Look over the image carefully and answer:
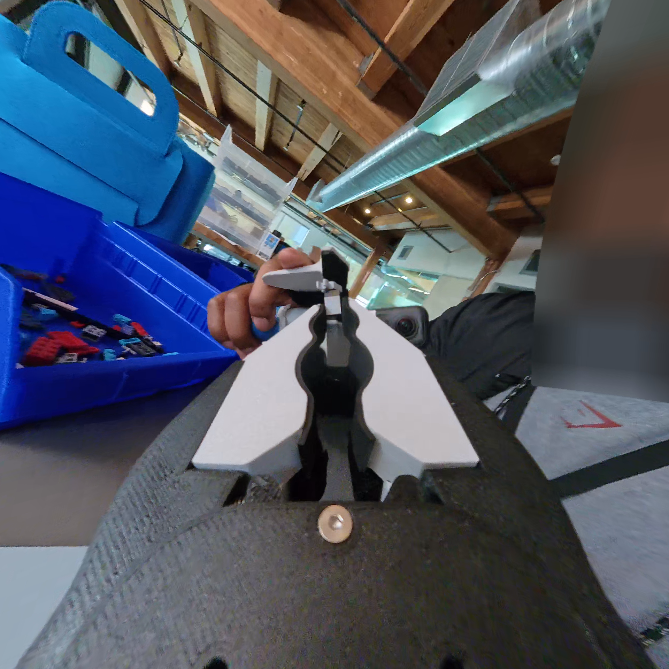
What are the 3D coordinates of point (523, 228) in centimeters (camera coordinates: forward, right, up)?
(445.2, 300.4, 168.3)

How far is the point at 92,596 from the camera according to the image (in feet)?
0.149

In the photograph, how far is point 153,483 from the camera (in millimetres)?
60

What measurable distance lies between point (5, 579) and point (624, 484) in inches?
15.28

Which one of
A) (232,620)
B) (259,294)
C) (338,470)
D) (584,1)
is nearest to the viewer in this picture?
(232,620)

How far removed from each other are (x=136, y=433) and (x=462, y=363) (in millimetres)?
383

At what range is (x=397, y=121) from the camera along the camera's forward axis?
11.494ft

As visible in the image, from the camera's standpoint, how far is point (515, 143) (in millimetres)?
3102

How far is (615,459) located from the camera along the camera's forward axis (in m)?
0.236

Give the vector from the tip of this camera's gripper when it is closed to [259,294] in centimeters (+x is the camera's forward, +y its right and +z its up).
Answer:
(7.0, -6.0, 1.5)

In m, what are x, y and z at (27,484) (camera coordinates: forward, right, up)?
(0.155, -0.170, -0.083)

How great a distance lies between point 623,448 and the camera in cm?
23.9

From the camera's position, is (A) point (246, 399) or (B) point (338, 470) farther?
(B) point (338, 470)

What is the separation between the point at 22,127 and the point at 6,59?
0.078 m

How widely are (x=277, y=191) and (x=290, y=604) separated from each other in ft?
6.045

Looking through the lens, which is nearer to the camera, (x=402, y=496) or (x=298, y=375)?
(x=402, y=496)

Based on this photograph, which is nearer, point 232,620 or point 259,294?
point 232,620

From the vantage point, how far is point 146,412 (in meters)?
0.252

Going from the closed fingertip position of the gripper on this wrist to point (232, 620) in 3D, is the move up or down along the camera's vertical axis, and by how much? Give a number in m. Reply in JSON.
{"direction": "down", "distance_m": 0.057}

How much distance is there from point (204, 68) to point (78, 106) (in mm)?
6342

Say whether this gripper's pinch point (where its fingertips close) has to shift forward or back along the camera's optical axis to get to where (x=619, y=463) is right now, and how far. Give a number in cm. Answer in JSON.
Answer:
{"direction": "forward", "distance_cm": 8.0}

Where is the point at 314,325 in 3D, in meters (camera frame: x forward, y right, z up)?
(0.116, -0.008, 0.004)

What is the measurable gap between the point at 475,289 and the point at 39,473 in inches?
204.54

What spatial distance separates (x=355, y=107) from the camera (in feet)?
10.953

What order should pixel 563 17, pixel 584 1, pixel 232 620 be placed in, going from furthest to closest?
pixel 563 17
pixel 584 1
pixel 232 620

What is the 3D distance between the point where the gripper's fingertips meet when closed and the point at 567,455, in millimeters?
273

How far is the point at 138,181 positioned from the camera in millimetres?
448
